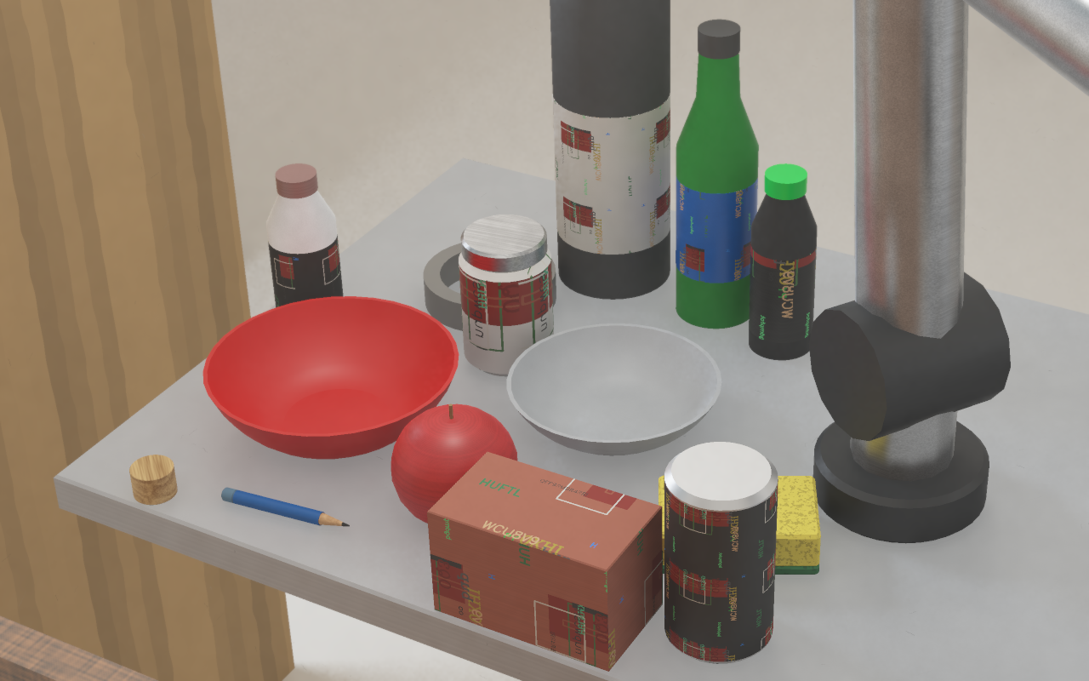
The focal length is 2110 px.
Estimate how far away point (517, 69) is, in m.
3.615
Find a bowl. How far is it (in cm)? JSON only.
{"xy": [331, 374], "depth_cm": 153.3}
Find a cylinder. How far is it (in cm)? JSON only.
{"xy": [153, 479], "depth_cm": 140.8}
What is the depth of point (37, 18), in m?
1.717
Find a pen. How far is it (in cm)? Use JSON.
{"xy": [279, 507], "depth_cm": 139.9}
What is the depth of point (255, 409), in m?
1.490
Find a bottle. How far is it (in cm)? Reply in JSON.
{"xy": [302, 239], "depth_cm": 153.5}
